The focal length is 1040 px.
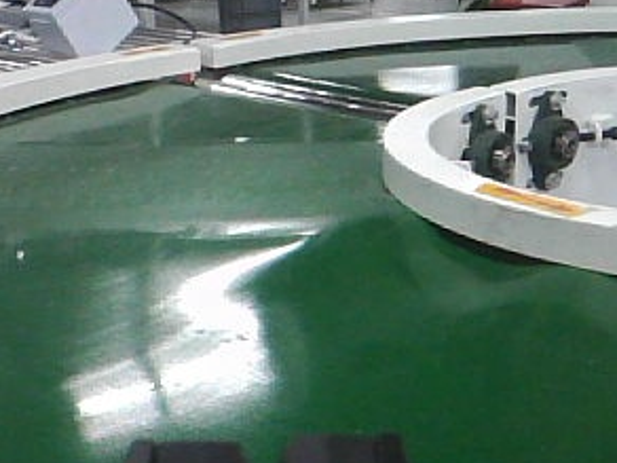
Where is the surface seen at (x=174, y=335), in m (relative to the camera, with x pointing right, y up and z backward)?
(-0.078, -0.060, -0.600)

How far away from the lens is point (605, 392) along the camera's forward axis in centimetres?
52.1

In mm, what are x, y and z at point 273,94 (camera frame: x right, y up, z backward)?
(-42, 164, -1244)

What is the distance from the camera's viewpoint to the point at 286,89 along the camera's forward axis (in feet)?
4.171

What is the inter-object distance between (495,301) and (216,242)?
0.216m

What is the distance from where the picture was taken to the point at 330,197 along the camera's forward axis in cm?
84.3

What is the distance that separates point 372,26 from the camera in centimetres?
156.5

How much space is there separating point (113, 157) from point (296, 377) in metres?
0.497

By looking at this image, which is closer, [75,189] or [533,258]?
[533,258]

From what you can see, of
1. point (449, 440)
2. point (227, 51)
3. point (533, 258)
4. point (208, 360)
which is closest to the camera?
point (449, 440)

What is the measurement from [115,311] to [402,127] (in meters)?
0.372

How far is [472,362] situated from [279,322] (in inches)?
4.68

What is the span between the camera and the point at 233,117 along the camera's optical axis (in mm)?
1138

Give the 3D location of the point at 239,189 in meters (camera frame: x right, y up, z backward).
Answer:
(-0.058, 0.036, -0.879)

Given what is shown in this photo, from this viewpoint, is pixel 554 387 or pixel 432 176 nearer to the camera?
pixel 554 387

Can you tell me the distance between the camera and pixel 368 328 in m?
0.601

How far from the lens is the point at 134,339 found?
594mm

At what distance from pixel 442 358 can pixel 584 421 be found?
3.56 inches

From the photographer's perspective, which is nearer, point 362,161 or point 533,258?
point 533,258

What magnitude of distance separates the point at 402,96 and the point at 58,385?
0.758m

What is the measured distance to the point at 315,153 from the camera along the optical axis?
97.8 cm

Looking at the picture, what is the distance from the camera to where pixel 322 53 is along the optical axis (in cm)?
150.8

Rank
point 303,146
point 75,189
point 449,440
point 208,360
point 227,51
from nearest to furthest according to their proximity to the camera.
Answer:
point 449,440, point 208,360, point 75,189, point 303,146, point 227,51
